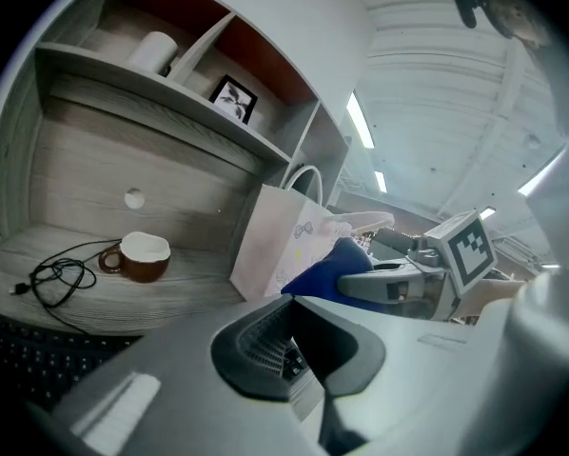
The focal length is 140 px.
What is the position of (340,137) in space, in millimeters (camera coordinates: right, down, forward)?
(206, -340, 463)

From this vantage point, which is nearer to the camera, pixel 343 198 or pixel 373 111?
pixel 373 111

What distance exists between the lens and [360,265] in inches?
6.84

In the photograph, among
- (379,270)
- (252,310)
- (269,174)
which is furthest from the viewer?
(269,174)

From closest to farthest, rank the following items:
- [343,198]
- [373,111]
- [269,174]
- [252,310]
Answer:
[252,310] < [269,174] < [373,111] < [343,198]

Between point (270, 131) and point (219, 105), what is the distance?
0.612 ft

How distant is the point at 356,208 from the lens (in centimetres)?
511.3

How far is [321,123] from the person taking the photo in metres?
0.42

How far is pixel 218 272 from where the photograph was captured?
13.78 inches

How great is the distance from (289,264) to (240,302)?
0.453ft

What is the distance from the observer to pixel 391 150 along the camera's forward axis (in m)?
2.39

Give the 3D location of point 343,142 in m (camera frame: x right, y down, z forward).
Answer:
(0.229, -0.335, 0.483)

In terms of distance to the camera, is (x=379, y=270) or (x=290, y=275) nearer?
(x=379, y=270)

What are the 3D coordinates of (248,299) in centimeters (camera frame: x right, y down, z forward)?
(-7.7, 15.3, 28.6)

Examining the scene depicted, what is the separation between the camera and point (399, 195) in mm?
3970

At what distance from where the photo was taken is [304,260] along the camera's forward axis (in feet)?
0.97

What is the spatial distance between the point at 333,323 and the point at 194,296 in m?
0.28

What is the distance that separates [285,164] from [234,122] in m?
0.17

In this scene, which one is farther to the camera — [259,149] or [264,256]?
[259,149]

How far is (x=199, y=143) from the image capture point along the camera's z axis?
0.963ft

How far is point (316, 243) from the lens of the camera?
0.30 meters

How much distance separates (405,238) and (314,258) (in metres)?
2.42

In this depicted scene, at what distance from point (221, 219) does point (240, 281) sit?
215 millimetres
